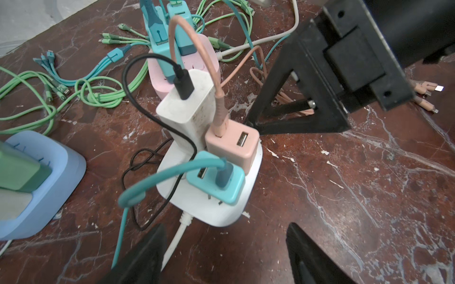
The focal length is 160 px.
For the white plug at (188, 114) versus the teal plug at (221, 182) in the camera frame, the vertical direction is up.
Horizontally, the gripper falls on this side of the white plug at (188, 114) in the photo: right
